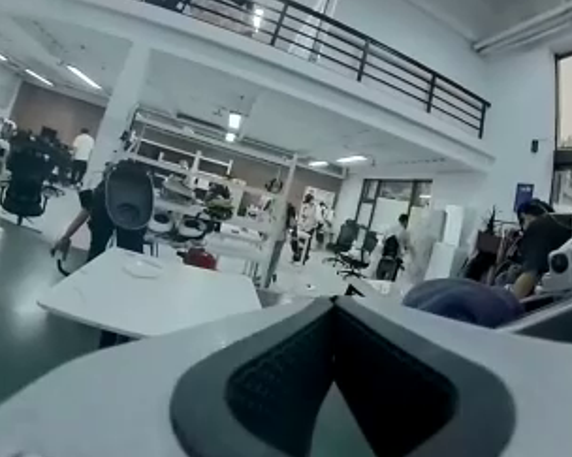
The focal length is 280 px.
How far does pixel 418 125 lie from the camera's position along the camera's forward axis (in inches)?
139.02

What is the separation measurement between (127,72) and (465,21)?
5589mm

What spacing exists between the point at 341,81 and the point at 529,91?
11.135 ft

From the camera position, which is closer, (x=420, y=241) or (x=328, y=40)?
(x=328, y=40)

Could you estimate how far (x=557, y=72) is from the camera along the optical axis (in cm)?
287.8

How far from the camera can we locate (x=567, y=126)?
2.844 m

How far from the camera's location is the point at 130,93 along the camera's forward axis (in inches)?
110.26

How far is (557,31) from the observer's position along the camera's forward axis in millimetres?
2415

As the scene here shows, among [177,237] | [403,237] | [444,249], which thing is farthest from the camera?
[403,237]

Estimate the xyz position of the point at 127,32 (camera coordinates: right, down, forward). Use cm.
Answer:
(-195.7, -212.6, 264.6)

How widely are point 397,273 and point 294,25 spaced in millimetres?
4457

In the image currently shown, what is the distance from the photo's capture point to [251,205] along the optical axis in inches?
158.81

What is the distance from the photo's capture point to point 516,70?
344.9 centimetres

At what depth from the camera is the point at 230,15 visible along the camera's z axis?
120.29 inches

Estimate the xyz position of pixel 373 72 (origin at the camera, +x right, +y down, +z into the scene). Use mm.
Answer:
(1219, -2221, 3489)

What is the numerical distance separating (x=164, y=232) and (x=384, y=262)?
12.199 feet

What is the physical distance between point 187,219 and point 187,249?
39.8 cm

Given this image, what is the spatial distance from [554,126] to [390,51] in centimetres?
287.3

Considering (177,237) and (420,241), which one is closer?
(177,237)

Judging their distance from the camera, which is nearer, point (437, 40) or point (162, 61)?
point (162, 61)

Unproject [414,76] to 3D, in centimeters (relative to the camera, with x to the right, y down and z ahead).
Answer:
(194.0, -228.9, 357.6)

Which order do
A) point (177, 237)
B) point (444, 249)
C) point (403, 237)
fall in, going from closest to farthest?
point (177, 237) < point (444, 249) < point (403, 237)

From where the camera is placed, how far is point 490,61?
3.942m
